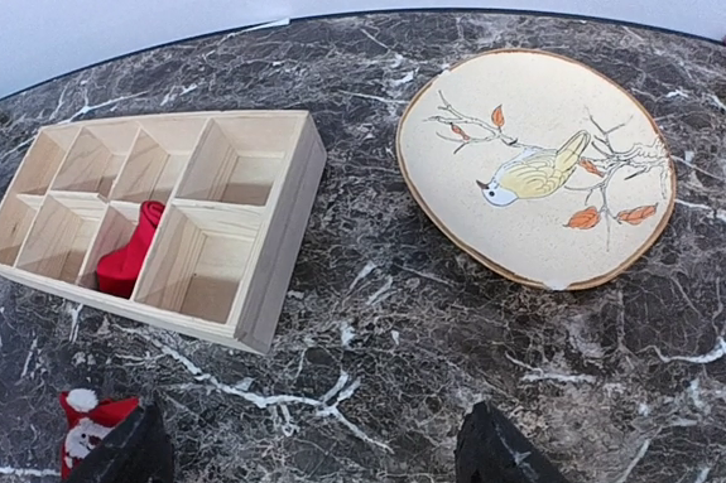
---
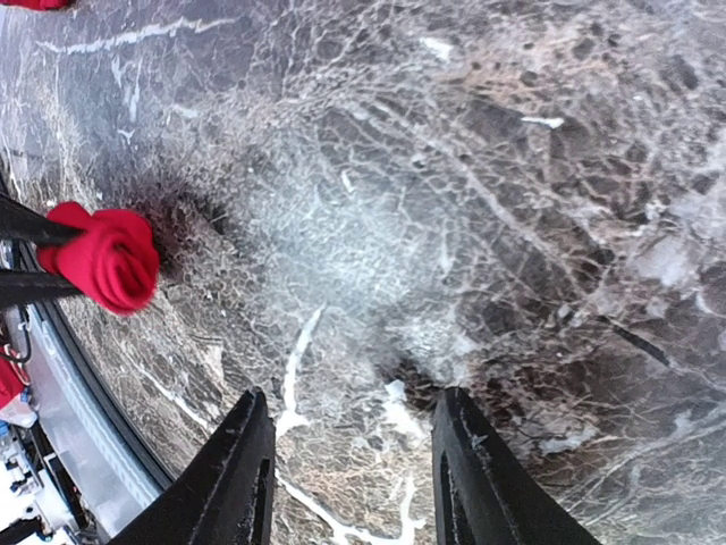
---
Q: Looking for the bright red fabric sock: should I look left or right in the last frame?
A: Left
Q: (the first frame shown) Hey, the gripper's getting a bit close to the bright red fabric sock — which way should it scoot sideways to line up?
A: Left
